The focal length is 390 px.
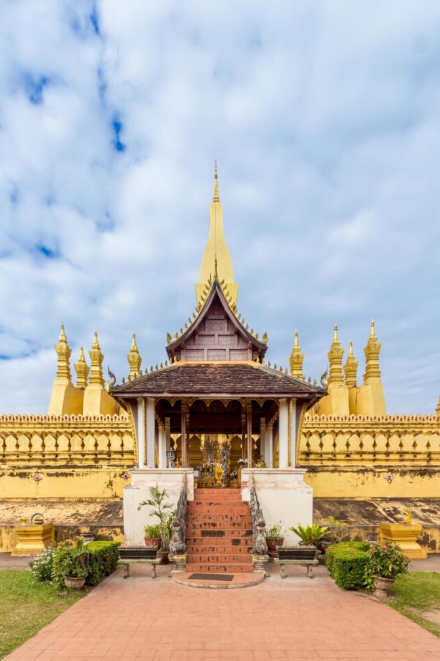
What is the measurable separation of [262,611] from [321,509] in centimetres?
720

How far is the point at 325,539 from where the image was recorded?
11.0 meters

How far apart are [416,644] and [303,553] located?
3.28 metres

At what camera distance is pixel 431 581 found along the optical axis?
9.33 m

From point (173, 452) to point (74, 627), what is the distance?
299 inches

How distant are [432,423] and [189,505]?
16.7m

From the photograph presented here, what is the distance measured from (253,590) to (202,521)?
2864mm

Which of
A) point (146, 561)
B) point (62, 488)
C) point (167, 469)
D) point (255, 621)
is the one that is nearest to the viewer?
point (255, 621)

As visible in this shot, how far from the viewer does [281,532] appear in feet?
38.4

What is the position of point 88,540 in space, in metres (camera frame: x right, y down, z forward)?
(-3.90, 6.25, 11.50)

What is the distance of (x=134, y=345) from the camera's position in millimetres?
29601

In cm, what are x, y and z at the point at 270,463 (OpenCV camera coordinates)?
(206, 541, 1578)

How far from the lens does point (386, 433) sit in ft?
64.7

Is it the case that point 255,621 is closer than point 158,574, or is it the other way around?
point 255,621

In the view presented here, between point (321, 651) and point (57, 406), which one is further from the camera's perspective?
point (57, 406)

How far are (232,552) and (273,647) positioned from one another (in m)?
4.28

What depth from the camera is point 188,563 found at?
985 centimetres

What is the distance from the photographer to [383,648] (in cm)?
604

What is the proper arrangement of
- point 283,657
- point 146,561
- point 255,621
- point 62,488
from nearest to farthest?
point 283,657, point 255,621, point 146,561, point 62,488

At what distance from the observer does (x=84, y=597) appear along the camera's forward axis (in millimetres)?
8187

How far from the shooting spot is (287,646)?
6040 millimetres

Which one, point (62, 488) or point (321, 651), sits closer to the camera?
point (321, 651)

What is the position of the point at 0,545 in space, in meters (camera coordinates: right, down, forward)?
(-6.99, 6.85, 12.32)
